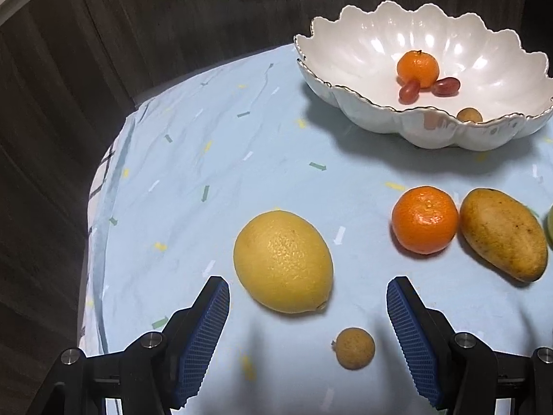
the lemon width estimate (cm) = 5
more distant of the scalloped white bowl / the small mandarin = small mandarin
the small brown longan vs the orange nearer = small brown longan
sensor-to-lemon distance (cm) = 15
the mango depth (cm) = 16
